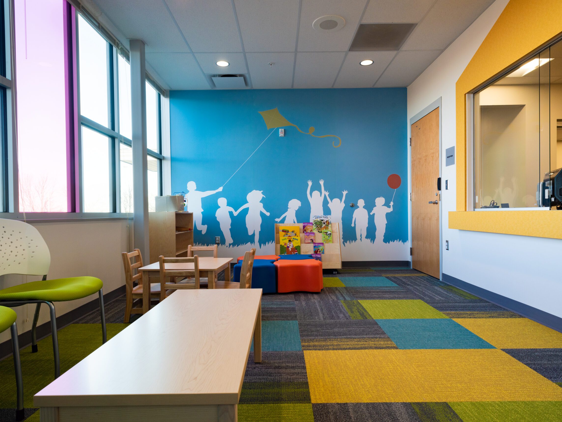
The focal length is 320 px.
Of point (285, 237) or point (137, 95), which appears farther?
point (285, 237)

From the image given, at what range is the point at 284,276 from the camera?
4.18m

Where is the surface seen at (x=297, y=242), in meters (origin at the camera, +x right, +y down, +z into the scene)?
(0.28, 0.54, 5.50)

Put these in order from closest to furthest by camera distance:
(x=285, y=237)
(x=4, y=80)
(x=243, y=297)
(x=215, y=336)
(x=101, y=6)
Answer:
(x=215, y=336) → (x=243, y=297) → (x=4, y=80) → (x=101, y=6) → (x=285, y=237)

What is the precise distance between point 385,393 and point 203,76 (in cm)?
516

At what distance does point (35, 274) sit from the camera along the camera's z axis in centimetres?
233

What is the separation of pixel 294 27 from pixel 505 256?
3.54 metres

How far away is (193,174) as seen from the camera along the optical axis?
6.02 meters

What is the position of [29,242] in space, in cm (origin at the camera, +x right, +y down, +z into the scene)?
(-181, 23, 233)

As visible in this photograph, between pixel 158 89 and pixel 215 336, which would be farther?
pixel 158 89

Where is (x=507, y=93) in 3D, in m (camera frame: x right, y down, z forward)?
(2.53, -1.32, 3.60)

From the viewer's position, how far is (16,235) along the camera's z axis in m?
2.26

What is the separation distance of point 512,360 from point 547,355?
0.30m

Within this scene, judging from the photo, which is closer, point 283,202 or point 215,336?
point 215,336

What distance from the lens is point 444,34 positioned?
4.15 m

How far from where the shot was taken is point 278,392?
185cm

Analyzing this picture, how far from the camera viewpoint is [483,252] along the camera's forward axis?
3.74 m

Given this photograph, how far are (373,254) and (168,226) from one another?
365 cm

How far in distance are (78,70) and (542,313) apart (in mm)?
5092

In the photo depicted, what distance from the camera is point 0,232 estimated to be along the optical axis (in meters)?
2.15

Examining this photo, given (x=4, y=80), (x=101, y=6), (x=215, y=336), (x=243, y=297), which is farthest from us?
(x=101, y=6)

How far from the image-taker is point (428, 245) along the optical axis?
516 cm

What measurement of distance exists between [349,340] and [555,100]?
3.06m
